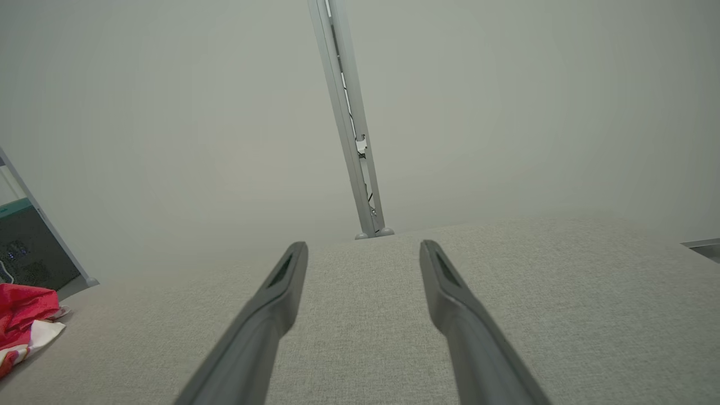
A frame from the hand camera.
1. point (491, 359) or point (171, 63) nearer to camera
That's point (491, 359).
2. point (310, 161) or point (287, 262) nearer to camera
That's point (287, 262).
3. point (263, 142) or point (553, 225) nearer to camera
That's point (553, 225).
